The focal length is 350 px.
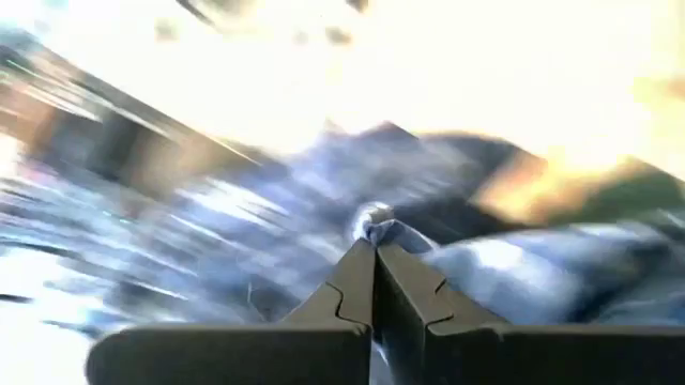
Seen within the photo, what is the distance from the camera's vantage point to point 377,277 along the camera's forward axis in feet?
0.29

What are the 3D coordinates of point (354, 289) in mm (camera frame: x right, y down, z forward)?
(2, 19, 70)

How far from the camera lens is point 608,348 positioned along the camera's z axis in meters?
0.04

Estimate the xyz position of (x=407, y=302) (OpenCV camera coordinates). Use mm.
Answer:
(12, 21, 68)

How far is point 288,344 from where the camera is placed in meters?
0.03

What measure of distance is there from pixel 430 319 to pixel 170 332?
0.04 meters

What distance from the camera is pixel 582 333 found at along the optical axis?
0.04 meters

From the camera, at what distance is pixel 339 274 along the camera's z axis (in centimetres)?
7.7

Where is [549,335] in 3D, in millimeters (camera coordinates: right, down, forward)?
(21, 14, 35)

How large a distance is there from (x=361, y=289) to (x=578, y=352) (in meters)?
0.04

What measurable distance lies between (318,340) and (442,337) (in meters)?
0.03

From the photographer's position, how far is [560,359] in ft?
0.12

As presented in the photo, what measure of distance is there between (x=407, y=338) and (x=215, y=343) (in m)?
0.05

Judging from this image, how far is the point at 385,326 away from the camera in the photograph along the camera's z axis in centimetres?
8.7

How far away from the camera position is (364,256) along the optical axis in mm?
89

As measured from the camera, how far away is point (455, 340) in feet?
0.16
